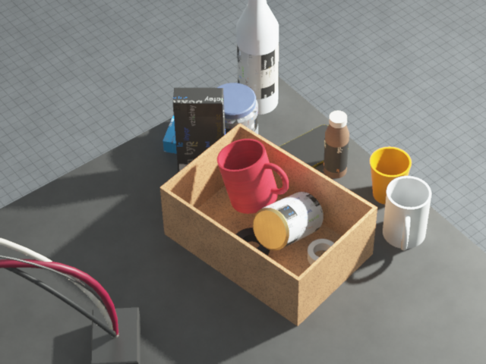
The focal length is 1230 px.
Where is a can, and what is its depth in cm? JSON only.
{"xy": [288, 221], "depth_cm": 201.6}
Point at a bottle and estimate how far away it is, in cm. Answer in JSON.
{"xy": [336, 145], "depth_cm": 215.5}
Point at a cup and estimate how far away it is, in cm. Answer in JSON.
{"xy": [387, 169], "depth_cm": 218.1}
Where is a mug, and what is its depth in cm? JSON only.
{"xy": [249, 176], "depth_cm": 202.1}
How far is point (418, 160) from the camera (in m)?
3.499
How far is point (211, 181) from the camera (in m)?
2.161
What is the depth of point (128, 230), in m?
2.142
